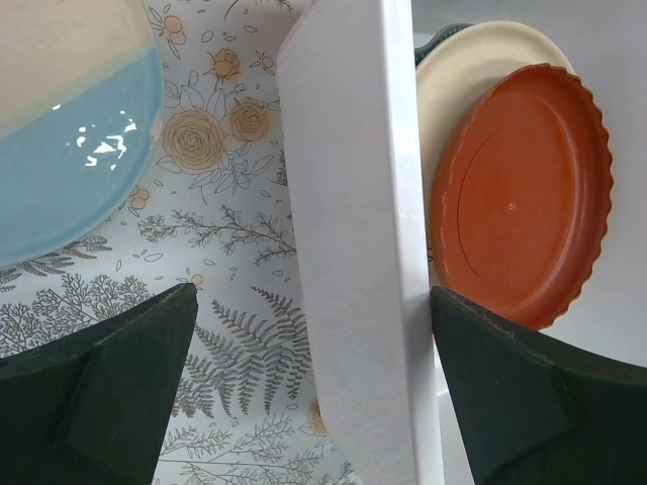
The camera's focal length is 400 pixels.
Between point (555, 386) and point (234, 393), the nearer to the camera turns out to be point (555, 386).
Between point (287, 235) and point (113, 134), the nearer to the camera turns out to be point (113, 134).
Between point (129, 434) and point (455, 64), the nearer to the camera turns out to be point (129, 434).
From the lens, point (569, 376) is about 7cm away.
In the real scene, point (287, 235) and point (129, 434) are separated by 21cm, point to point.
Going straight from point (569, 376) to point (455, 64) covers 20cm.
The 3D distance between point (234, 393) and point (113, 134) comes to 19cm.
